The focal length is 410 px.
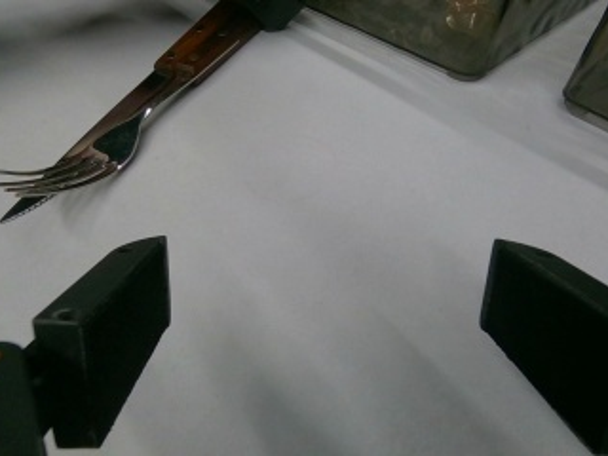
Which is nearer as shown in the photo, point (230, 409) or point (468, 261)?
point (230, 409)

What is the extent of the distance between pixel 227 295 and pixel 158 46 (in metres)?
0.181

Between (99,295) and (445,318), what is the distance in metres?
0.100

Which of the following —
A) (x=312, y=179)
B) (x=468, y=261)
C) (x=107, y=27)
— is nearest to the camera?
(x=468, y=261)

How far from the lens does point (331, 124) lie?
18.8 cm

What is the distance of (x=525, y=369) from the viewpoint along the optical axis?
0.275 feet

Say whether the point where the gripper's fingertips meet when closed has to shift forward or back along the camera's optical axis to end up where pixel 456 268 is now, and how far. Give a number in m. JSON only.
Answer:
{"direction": "forward", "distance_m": 0.026}

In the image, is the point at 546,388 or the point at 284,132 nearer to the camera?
the point at 546,388

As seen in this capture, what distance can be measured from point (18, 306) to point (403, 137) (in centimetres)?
16.2

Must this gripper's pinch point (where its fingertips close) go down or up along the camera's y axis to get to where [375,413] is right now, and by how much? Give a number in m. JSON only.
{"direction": "down", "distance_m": 0.044}

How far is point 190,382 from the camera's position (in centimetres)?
12.0

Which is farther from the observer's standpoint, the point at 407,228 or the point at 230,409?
the point at 407,228

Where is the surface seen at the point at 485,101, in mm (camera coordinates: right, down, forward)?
(82, -57, 190)

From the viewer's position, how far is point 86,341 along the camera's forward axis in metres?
0.060

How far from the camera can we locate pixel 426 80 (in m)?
0.203

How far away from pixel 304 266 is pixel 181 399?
0.057 metres

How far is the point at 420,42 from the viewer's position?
0.205m

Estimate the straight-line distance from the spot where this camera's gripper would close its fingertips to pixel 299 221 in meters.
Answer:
0.043

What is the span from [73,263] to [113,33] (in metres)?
0.180

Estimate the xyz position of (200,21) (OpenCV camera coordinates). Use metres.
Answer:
(-0.059, -0.117, 0.232)

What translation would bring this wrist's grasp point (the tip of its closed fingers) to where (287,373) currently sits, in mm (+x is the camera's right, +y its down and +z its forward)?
(-8, 36, 8)

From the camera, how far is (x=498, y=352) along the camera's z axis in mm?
121

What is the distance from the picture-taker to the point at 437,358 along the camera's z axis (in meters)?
0.121

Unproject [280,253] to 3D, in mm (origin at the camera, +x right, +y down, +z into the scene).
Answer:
(-9, 9, 146)

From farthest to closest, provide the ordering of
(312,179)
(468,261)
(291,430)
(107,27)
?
(107,27) → (312,179) → (468,261) → (291,430)

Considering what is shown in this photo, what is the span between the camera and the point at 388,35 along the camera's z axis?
217 millimetres

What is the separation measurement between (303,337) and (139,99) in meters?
0.147
